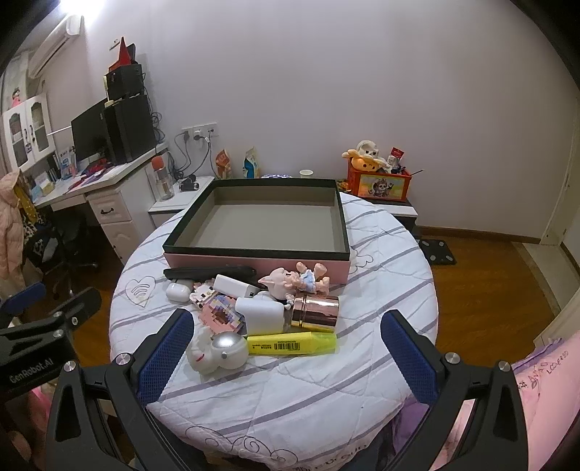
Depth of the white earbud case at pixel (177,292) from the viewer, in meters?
I'd say 0.297 meters.
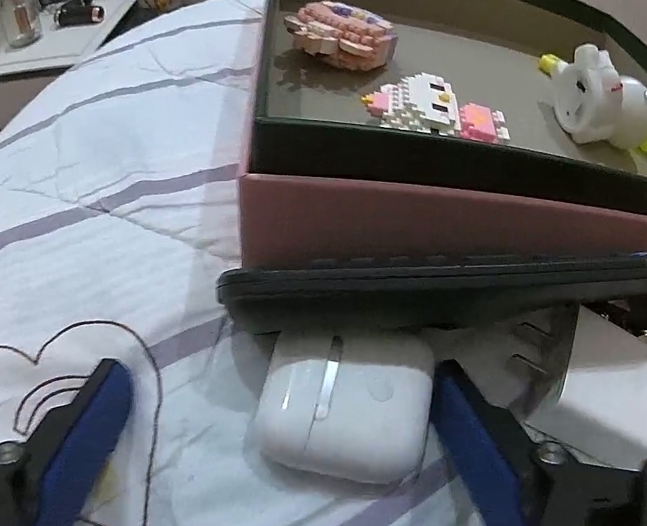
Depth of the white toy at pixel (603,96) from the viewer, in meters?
I'd say 0.179 meters.
